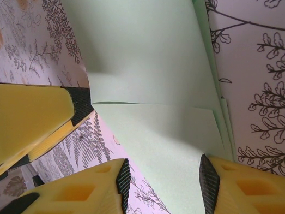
gripper-frame offset to the paper seen at (x=135, y=37) ... 0.015 m to the left, then 0.050 m up, then 0.032 m forward
